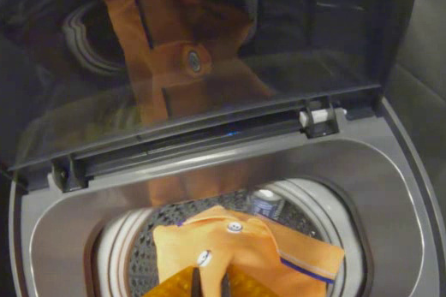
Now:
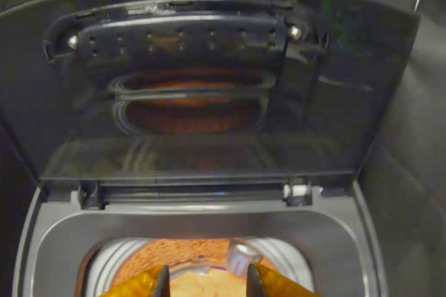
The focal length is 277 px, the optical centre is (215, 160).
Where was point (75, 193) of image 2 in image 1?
[51, 175]
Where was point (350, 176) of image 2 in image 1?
[377, 91]
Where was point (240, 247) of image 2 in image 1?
[260, 193]
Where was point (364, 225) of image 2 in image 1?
[403, 148]
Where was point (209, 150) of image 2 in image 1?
[194, 84]
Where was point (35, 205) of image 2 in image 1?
[15, 201]
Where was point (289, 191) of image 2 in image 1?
[307, 118]
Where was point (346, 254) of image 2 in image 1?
[388, 187]
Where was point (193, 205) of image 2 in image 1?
[193, 158]
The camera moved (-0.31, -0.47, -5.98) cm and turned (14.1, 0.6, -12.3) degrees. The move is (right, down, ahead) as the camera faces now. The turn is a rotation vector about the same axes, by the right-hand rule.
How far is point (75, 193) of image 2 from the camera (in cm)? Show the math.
Match in image 1: (51, 175)
Lens distortion: too large to triangulate
Depth ≈ 27.1 cm
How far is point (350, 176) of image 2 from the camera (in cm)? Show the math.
Match in image 1: (377, 91)
Lens distortion: too large to triangulate
Depth ≈ 27.5 cm
